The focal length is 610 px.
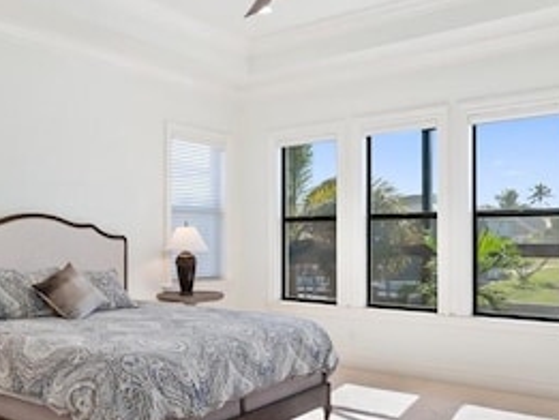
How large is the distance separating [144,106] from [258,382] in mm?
3266

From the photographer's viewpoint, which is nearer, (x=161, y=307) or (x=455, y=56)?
(x=161, y=307)

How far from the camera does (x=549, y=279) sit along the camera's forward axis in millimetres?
5281

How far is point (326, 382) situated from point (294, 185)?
2.94 meters

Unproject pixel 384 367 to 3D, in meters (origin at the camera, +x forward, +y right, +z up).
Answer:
(5.86, 0.95, -1.51)

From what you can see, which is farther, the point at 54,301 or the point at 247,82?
the point at 247,82

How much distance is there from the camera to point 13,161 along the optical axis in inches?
180

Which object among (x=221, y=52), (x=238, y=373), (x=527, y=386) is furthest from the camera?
(x=221, y=52)

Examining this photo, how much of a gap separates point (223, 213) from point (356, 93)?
1.86m

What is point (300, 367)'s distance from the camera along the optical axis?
3.83 meters

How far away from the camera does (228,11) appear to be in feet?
17.7

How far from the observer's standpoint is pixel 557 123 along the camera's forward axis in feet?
17.6

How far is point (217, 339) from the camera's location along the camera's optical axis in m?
3.31

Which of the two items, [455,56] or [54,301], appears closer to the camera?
[54,301]

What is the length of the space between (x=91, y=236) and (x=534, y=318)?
3.75m

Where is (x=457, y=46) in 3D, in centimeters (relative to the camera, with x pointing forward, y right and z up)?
(544, 143, 134)

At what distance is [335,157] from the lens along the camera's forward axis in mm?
6416

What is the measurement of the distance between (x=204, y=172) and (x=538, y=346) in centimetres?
351

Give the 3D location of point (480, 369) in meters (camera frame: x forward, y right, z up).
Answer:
(5.37, 1.66, -1.37)

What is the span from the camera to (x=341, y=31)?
18.9 ft

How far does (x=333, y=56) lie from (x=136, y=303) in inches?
113

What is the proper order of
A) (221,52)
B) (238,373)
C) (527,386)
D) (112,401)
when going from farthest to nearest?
(221,52), (527,386), (238,373), (112,401)

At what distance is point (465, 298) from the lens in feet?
18.2
